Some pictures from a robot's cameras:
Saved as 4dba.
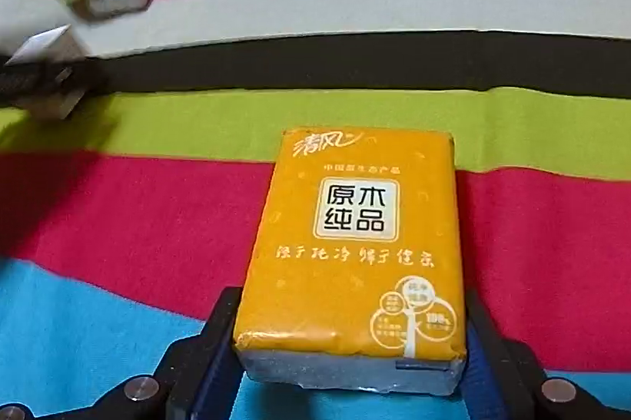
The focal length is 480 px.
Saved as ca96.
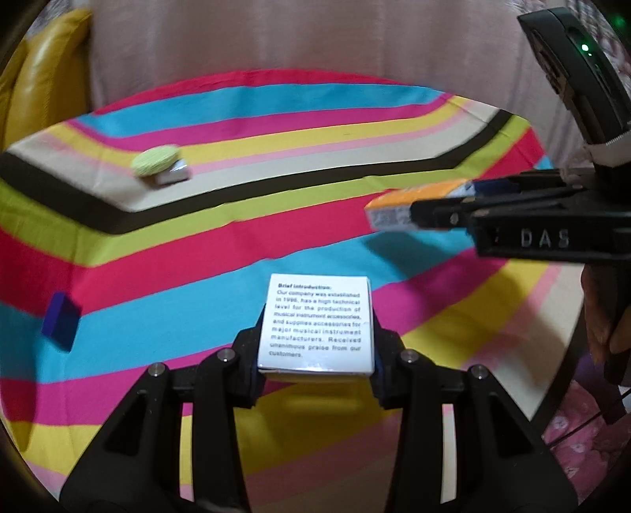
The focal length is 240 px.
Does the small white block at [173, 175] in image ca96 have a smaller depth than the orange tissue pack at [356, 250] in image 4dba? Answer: No
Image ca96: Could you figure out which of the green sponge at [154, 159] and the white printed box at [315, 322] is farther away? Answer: green sponge
